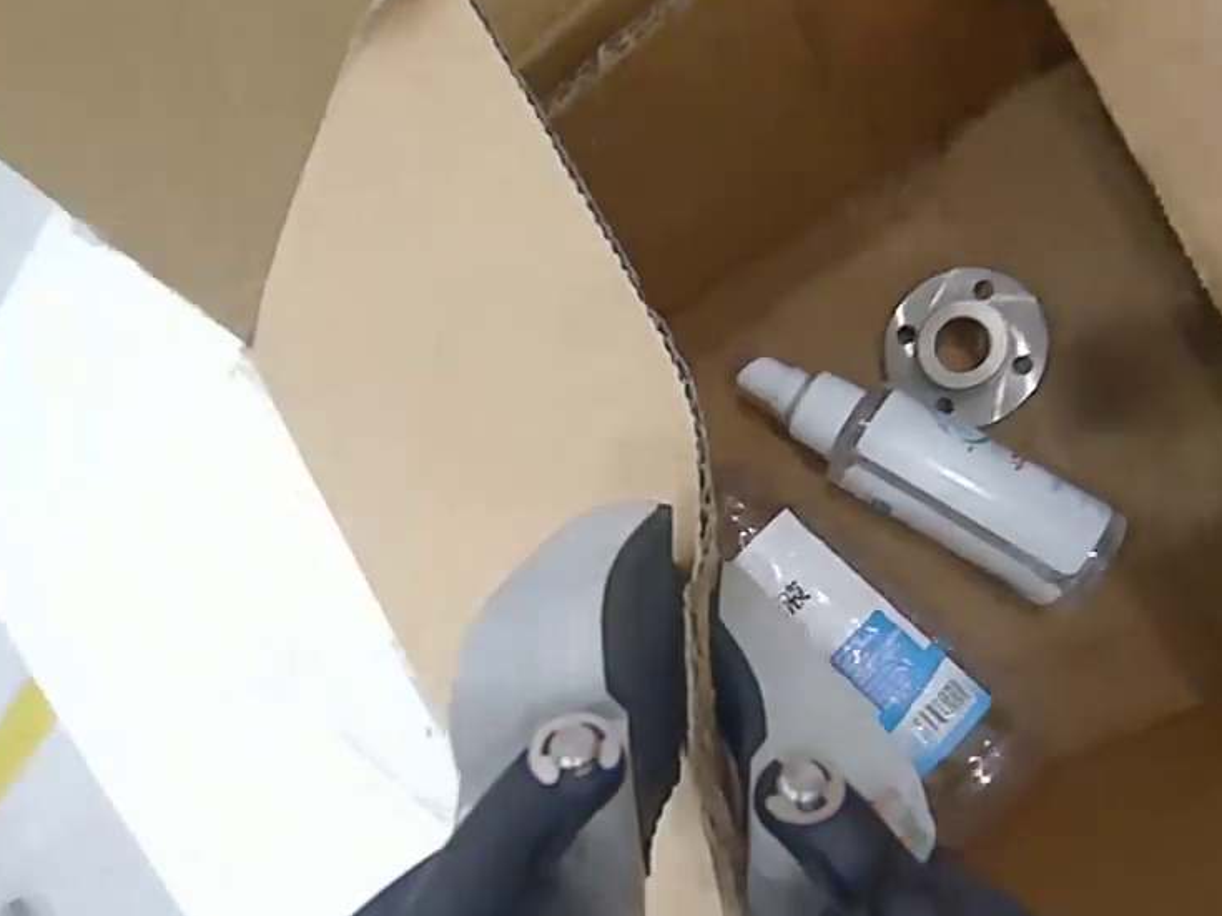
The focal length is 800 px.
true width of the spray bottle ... 0.039m
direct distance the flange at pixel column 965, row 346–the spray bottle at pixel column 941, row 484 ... 0.048m
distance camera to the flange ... 0.269m
